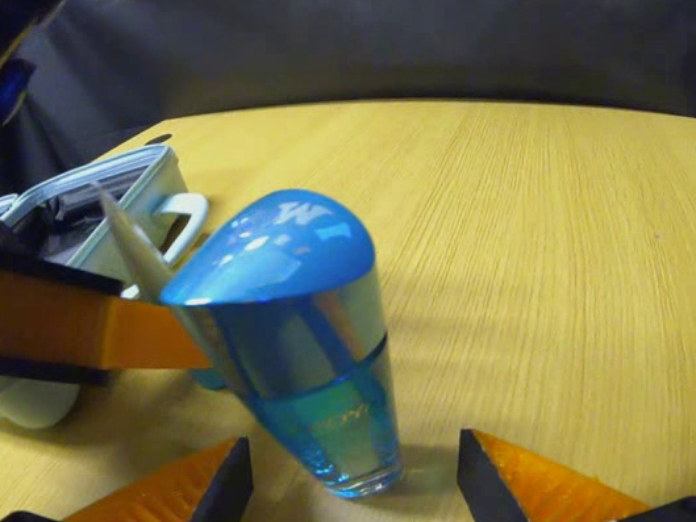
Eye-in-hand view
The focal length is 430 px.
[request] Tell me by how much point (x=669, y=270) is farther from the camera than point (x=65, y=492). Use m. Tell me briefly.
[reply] 0.049 meters, approximately.
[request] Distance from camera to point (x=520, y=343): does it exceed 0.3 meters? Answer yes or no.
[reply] no
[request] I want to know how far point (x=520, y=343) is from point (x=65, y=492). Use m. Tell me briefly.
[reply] approx 0.276 meters
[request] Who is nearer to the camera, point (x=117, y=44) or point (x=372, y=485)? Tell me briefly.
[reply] The nearer one is point (x=372, y=485).
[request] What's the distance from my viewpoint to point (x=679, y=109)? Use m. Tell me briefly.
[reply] It's roughly 0.438 meters from the lens.
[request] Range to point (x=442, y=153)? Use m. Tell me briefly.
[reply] It's 0.413 meters away.
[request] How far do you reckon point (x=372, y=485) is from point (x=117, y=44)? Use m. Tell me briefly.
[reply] Looks like 0.965 meters.
